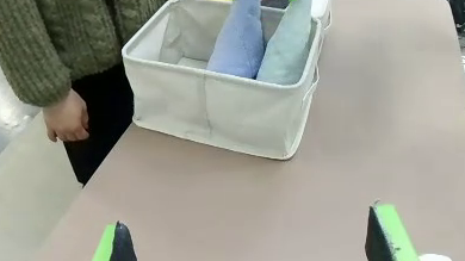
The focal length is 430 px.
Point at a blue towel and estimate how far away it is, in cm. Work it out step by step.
Position in the image: (239, 49)
Endpoints: (224, 22), (262, 37)
Apparent size = √((262 - 224)² + (37 - 22)²) = 41 px
True size ≈ 6.6 cm
Depth = focal length × true size / apparent size = 430 × 6.6 / 41 = 69.2 cm
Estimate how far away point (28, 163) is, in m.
1.812
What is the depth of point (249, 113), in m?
0.617
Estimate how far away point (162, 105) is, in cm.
67.1
